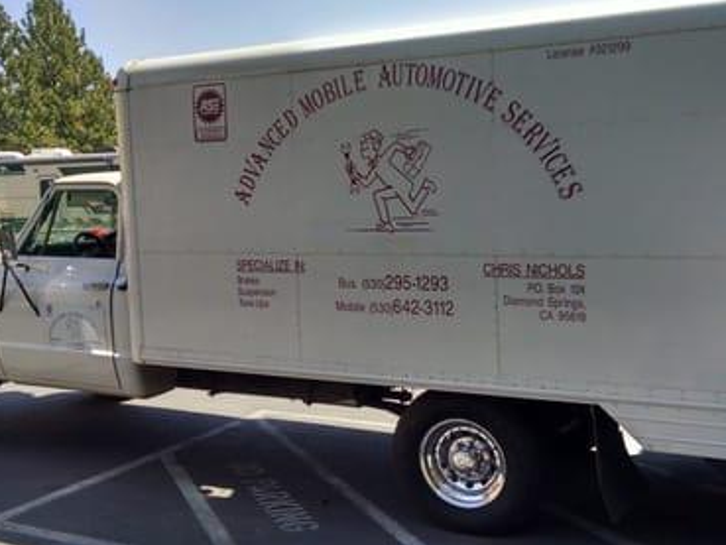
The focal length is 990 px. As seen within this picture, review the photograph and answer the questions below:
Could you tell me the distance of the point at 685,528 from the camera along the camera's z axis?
558 cm

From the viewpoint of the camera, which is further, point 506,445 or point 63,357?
point 63,357

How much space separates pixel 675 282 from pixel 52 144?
39.6m

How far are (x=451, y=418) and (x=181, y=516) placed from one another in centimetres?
171

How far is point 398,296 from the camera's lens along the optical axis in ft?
17.5

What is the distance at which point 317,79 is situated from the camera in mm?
5448

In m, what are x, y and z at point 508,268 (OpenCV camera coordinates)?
(0.73, -0.02, 5.08)

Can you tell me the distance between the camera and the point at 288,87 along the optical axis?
5.54 meters

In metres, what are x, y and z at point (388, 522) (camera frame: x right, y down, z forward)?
(0.15, 1.42, 5.64)

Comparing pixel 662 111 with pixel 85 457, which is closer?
pixel 662 111

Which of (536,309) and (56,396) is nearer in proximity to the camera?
(536,309)

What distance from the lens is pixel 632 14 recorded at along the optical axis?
4.71 metres

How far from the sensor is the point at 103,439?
25.2 ft

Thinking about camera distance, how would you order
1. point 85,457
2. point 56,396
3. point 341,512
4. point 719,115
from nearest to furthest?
point 719,115 → point 341,512 → point 85,457 → point 56,396

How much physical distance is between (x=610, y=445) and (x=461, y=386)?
0.81 meters

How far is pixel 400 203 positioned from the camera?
209 inches

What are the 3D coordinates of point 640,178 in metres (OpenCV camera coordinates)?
(1.30, -0.44, 4.76)

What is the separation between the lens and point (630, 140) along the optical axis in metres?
4.78

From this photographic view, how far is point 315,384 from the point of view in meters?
5.97

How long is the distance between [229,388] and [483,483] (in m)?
1.80

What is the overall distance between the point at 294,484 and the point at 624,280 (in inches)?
106

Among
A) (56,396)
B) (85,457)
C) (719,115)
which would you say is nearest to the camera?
(719,115)

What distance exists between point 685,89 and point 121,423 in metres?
5.43
